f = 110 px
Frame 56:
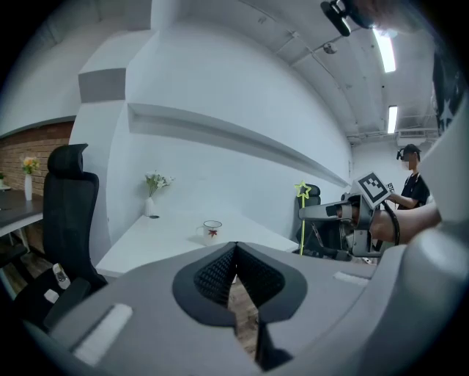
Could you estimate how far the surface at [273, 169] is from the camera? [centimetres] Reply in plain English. Maybe 117.6 cm.
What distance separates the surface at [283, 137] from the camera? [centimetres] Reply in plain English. Maybe 101.7 cm.
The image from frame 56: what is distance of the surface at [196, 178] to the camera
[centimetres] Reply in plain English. Depth: 82.8 cm.
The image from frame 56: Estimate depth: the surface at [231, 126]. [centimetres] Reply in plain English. The depth is 81.5 cm.
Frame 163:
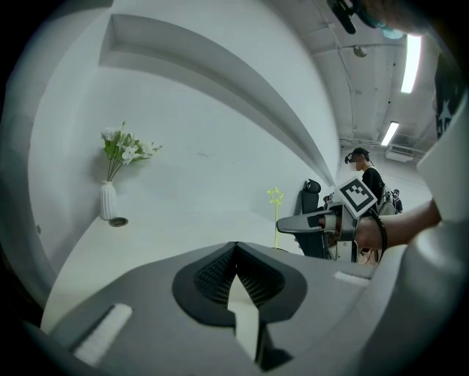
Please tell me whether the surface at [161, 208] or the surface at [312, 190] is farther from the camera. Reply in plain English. My answer is the surface at [312, 190].
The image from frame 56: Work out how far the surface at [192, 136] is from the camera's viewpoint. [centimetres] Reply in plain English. Estimated at 79.4 cm.
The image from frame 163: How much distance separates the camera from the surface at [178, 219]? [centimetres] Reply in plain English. The camera is 42.5 cm from the surface at [178, 219].
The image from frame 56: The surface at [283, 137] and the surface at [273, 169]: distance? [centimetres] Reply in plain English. roughly 35.1 cm
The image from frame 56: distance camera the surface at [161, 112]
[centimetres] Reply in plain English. 61.2 cm.
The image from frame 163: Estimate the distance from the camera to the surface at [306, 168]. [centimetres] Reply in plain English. Approximately 129.6 cm.
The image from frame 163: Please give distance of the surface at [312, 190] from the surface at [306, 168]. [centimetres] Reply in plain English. 29.9 cm
